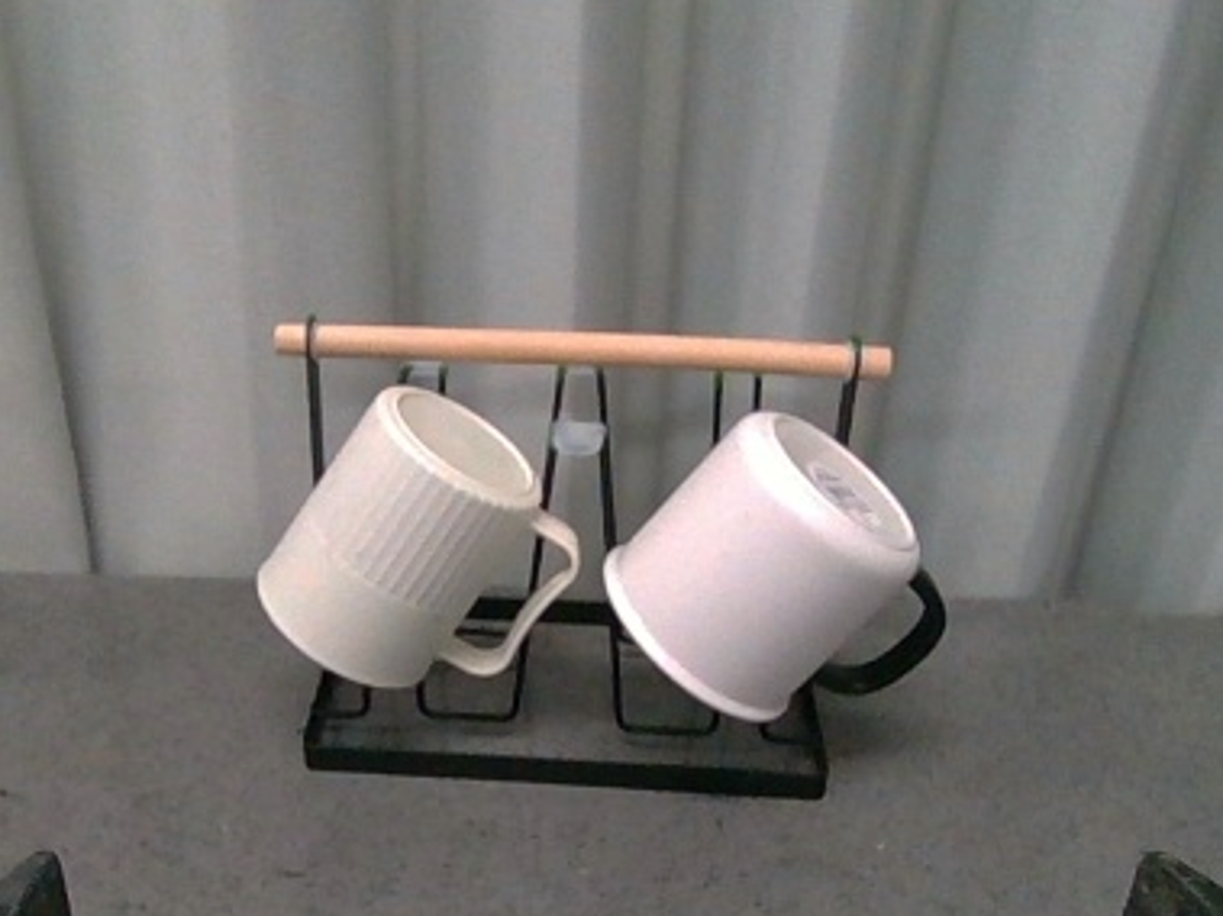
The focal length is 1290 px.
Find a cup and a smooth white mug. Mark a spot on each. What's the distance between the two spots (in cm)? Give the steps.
Cup: pixel (424, 504), depth ≈ 47.1 cm
Smooth white mug: pixel (782, 543), depth ≈ 45.4 cm
Difference in the image plane ≈ 12.8 cm
Depth difference = 47.1 - 45.4 = 1.7 cm
Straight-line distance = √(difference in the image plane² + depth difference²) = √(12.8² + 1.7²) = 12.9 cm
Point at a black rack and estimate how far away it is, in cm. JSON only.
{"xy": [511, 727], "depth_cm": 57.8}
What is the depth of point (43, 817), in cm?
53.1
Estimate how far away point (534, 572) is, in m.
0.550
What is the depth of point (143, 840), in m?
0.519
